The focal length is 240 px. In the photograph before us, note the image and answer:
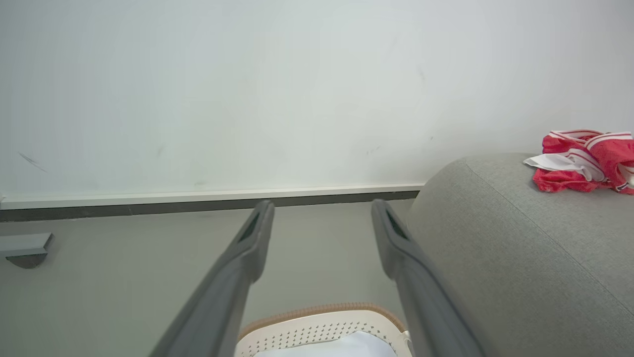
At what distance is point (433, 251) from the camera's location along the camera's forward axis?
0.549 meters

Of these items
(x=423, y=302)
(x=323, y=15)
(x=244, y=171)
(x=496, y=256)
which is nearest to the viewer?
(x=423, y=302)

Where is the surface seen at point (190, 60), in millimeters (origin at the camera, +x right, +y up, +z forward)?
(-252, 258, 473)

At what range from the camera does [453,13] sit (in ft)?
1.770

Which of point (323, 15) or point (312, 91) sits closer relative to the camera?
point (323, 15)

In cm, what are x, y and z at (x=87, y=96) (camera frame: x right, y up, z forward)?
(-46.1, 18.7, 46.4)

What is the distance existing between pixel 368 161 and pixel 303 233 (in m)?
0.301

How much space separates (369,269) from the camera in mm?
654

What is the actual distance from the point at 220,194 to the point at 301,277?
0.326m

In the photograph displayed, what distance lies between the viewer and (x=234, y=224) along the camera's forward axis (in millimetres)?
696

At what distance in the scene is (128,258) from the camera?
0.565m

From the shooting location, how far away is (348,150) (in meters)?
0.716

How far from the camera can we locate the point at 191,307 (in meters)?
0.061

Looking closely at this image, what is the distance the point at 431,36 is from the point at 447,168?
1.040 feet

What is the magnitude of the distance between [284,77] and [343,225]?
1.512 feet

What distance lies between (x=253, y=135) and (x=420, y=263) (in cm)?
59.2

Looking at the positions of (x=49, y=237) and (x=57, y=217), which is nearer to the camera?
(x=49, y=237)

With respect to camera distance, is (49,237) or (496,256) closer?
(496,256)

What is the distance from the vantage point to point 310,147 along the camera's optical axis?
676 millimetres

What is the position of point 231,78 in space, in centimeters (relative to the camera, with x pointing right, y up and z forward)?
(-18.5, 23.9, 51.3)

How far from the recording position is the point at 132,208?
0.645 m

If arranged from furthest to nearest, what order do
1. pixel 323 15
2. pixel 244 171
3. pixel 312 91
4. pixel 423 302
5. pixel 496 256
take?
1. pixel 244 171
2. pixel 312 91
3. pixel 323 15
4. pixel 496 256
5. pixel 423 302

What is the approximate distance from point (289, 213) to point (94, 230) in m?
0.516
